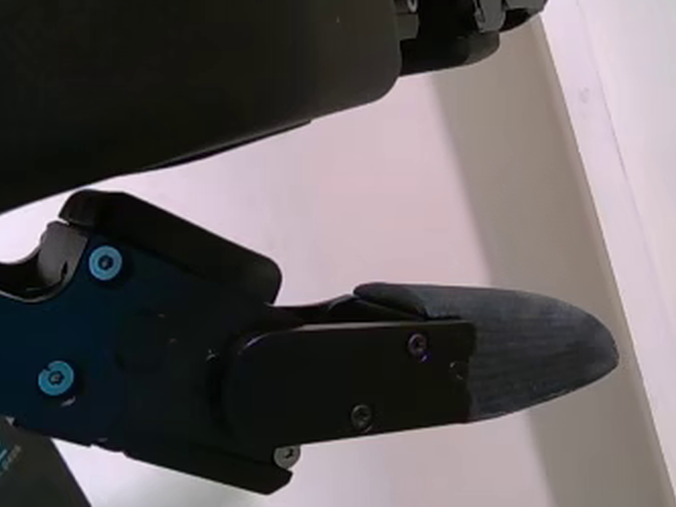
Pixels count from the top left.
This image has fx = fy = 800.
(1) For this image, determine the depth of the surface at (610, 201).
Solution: 45.0 centimeters
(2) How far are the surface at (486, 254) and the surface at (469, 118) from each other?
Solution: 8.4 centimeters
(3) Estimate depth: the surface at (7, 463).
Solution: 18.6 centimeters
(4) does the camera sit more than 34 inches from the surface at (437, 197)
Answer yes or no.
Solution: no
